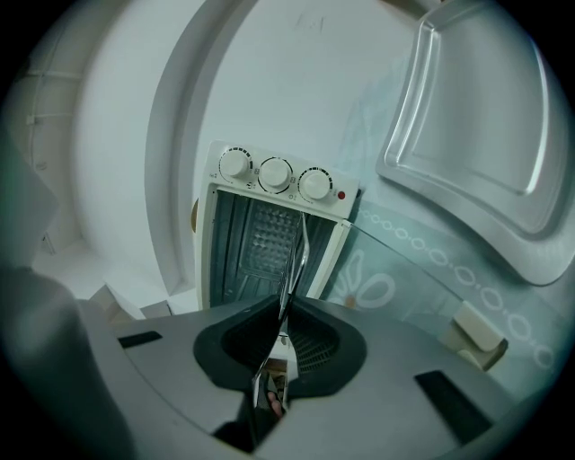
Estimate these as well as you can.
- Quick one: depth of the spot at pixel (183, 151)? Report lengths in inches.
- 17.4 in
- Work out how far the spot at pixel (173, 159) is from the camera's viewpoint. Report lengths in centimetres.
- 44.9 cm
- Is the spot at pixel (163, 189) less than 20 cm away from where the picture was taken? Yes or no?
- no
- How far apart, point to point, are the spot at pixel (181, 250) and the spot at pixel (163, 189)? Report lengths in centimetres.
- 33.4 cm
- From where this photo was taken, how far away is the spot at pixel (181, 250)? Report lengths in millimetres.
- 632 mm
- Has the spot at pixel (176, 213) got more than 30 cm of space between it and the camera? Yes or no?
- yes
